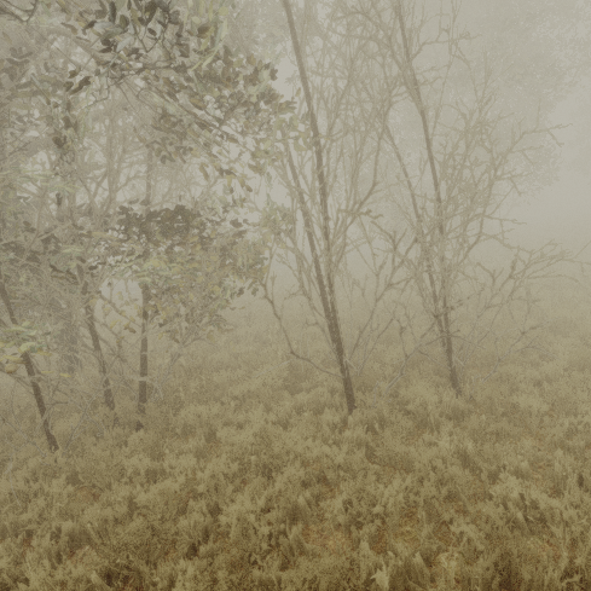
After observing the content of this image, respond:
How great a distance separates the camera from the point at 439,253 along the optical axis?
5.22m

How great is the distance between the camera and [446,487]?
14.6ft

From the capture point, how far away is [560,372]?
6.31 m

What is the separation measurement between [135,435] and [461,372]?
19.2ft

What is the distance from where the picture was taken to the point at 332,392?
7772mm

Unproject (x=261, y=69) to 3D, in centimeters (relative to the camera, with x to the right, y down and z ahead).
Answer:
(-45, -313, 518)

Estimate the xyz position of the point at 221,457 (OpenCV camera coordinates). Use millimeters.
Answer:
(-956, 2146, 5465)

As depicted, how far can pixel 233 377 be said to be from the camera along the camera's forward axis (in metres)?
8.83

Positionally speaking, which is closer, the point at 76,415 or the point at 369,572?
the point at 369,572

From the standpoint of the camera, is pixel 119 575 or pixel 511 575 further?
pixel 119 575

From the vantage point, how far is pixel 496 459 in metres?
4.99

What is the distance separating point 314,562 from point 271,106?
23.5ft

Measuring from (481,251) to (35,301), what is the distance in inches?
722

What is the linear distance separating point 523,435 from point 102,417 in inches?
278

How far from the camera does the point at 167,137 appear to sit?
6.50m

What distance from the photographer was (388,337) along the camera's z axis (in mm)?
9408

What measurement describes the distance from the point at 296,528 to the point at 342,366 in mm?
2591

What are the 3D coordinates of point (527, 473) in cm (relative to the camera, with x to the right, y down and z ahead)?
(289, 219, 474)

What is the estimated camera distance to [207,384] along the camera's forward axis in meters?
8.08

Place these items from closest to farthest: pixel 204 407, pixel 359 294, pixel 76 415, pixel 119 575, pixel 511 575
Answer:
pixel 511 575, pixel 119 575, pixel 204 407, pixel 76 415, pixel 359 294

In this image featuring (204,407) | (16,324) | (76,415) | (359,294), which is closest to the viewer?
(16,324)

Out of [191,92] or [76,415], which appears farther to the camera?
[76,415]

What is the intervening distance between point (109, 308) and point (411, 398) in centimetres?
524
